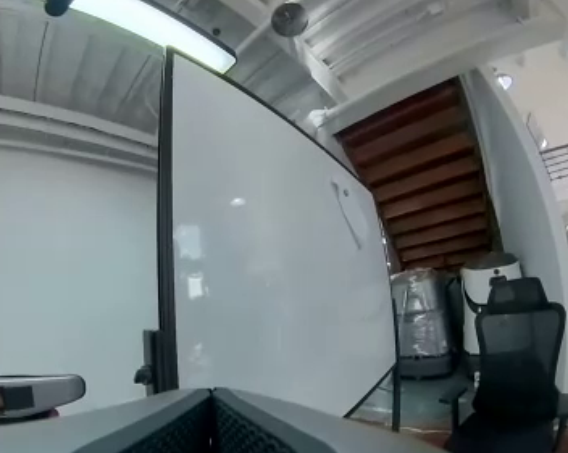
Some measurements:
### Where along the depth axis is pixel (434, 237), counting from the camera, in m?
It's roughly 2.868 metres from the lens.

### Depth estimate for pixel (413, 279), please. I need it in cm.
It's 238.4 centimetres away.

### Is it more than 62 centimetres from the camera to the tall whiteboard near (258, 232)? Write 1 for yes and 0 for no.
0

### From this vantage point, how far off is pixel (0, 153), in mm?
It's 1123 millimetres away.

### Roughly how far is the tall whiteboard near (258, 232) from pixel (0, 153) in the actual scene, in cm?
I get 233.8 centimetres.

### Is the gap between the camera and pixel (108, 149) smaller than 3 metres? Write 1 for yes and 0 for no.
1

